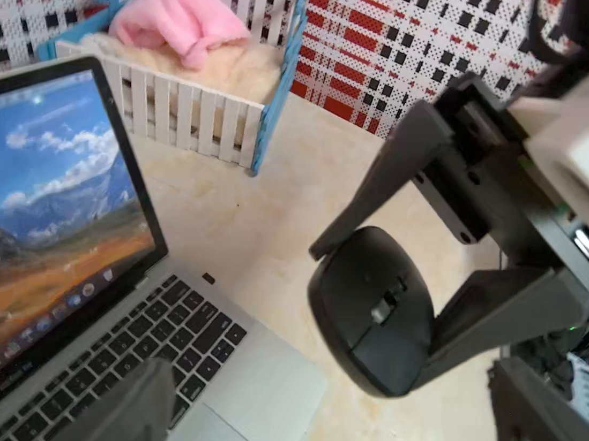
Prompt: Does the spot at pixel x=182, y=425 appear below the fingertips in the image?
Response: yes

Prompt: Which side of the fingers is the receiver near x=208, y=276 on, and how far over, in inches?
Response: 5.0 in left

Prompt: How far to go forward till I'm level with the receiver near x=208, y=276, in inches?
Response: 9.5 in

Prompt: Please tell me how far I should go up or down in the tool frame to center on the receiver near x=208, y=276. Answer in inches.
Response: 7.0 in down

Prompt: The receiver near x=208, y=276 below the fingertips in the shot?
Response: no

